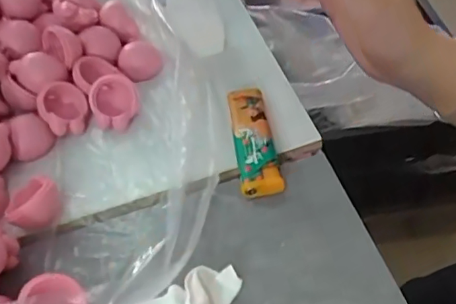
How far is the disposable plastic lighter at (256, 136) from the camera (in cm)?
30.2
